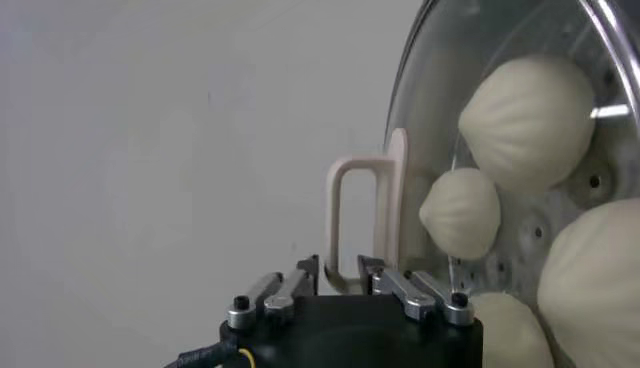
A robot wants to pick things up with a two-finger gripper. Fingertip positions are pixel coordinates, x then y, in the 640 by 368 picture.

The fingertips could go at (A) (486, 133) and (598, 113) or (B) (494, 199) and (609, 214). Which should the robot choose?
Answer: A

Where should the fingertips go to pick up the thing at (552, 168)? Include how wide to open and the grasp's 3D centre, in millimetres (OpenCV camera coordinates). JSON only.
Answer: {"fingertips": [[527, 49], [528, 202]], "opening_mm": 87, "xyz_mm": [117, -35, 186]}

